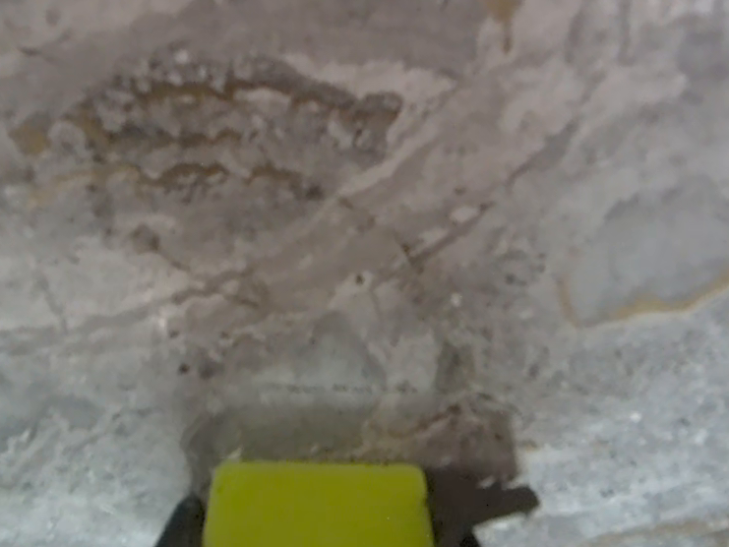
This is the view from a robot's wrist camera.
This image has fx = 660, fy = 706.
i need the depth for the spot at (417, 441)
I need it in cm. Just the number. 9.6
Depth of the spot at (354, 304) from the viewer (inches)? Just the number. 3.2
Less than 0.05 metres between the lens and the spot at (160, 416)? nope
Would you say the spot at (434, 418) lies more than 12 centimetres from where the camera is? nope
